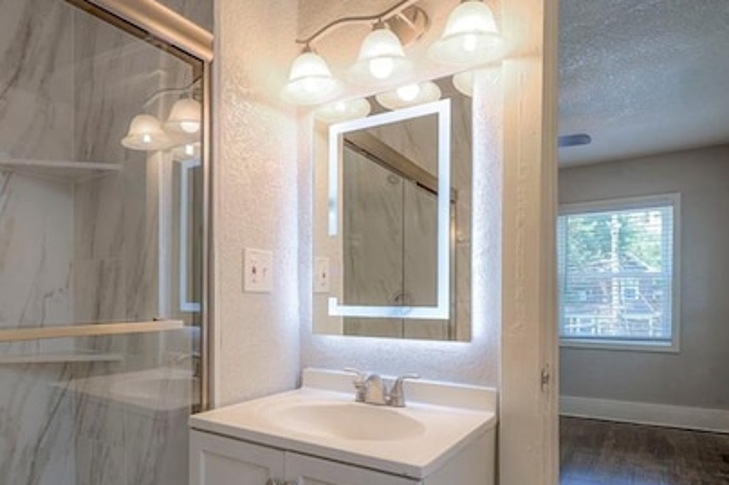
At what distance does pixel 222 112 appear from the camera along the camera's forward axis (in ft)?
4.77

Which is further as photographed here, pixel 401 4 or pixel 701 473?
pixel 701 473

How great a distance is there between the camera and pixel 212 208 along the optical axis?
55.2 inches

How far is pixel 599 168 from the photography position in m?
4.75

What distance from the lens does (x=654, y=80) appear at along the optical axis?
3.17 meters

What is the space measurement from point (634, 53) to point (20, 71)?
9.31 ft

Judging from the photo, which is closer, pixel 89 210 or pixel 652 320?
pixel 89 210

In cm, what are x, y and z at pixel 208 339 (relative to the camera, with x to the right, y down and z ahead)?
(-44, 28, 137)

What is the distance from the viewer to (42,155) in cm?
169

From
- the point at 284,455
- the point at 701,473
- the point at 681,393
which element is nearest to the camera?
the point at 284,455

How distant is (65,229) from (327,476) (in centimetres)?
130

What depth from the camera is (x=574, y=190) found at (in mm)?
4819

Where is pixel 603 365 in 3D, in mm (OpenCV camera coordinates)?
(2161, 1132, 4571)

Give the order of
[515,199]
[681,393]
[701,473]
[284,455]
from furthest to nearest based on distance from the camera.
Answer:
[681,393]
[701,473]
[515,199]
[284,455]

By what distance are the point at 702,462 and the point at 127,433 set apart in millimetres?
3580

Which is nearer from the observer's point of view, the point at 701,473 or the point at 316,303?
the point at 316,303

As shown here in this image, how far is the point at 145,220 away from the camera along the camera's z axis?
160 centimetres

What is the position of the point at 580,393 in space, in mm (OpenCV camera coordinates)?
(1994, 1424, 4636)

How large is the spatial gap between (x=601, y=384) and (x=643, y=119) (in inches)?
90.4

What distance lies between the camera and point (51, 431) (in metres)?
1.63

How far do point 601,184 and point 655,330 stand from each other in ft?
4.51

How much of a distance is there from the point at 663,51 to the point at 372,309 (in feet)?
7.61

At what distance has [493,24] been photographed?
1.33 m
